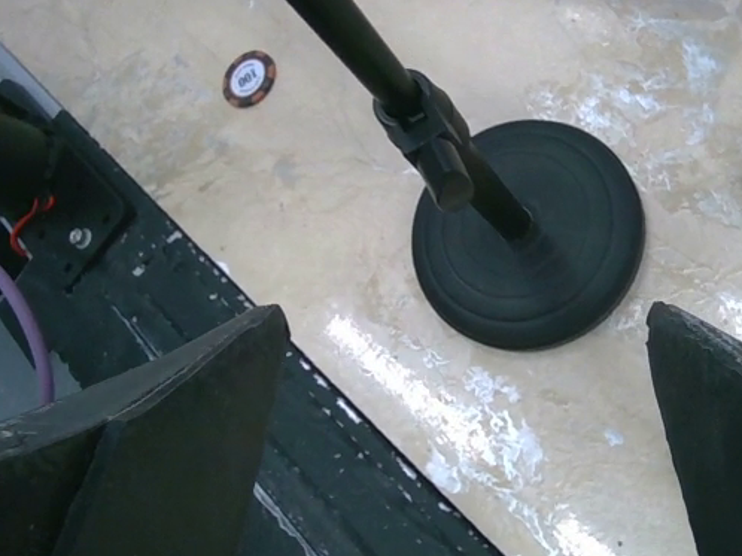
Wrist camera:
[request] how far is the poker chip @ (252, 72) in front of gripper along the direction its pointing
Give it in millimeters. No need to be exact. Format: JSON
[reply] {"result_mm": 283}
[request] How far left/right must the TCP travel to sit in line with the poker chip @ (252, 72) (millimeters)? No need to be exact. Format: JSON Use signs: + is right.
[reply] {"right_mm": -136}
